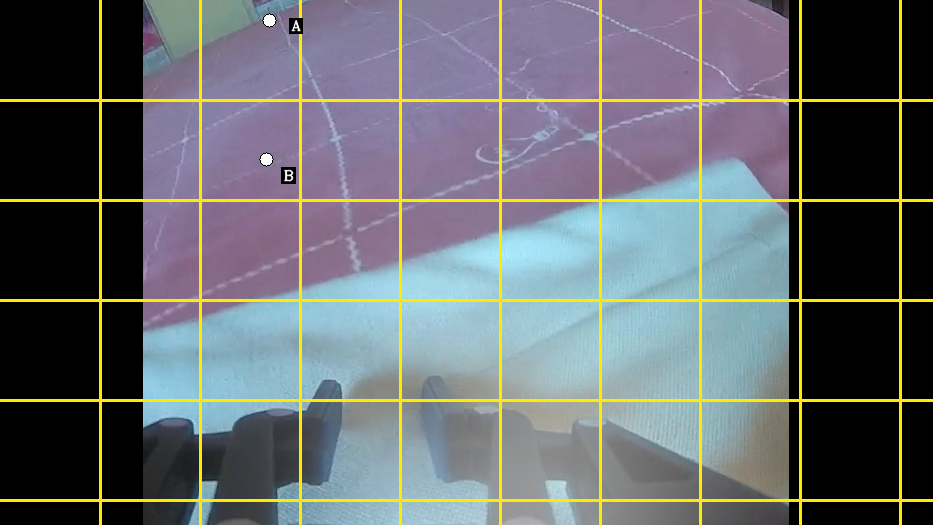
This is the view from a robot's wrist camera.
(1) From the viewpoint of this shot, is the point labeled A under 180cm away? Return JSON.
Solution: {"result": true}
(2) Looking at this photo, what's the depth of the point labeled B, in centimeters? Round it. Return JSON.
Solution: {"result_cm": 35}
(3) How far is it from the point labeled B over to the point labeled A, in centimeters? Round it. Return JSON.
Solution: {"result_cm": 84}
